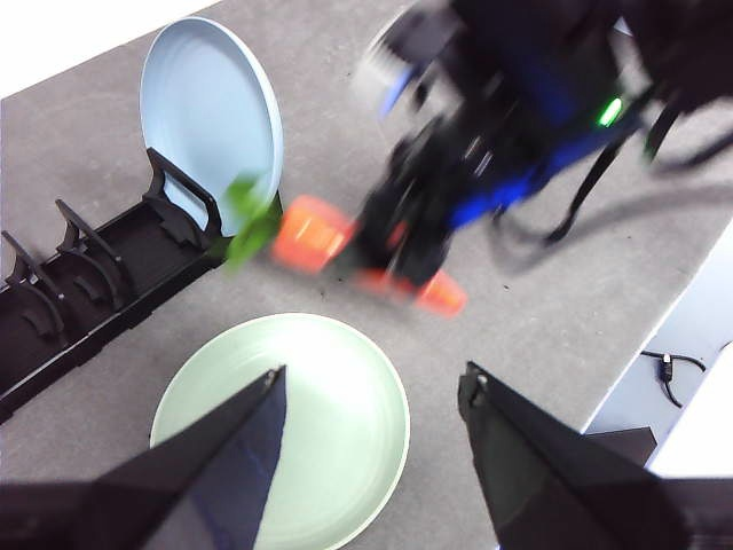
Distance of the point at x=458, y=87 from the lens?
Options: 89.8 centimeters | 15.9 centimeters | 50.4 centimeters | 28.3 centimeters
28.3 centimeters
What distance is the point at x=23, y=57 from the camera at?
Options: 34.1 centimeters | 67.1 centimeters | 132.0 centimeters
67.1 centimeters
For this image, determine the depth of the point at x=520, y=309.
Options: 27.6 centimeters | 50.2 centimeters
50.2 centimeters
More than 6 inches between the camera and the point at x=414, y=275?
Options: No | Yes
Yes
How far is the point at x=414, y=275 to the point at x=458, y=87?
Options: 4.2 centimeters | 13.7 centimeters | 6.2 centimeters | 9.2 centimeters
13.7 centimeters
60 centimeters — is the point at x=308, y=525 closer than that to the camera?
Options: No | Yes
Yes
